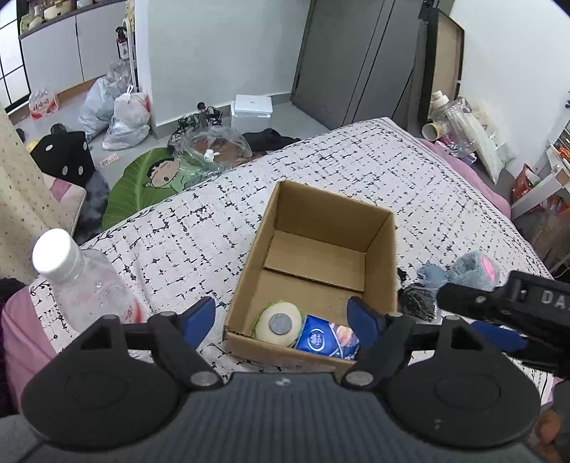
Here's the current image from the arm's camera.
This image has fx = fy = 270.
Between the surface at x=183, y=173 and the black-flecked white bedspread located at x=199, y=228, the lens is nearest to the black-flecked white bedspread located at x=199, y=228.
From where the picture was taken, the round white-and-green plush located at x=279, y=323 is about 27 cm away.
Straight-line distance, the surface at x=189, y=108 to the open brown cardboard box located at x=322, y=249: 118 cm.
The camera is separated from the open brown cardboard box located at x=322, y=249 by 37 cm.
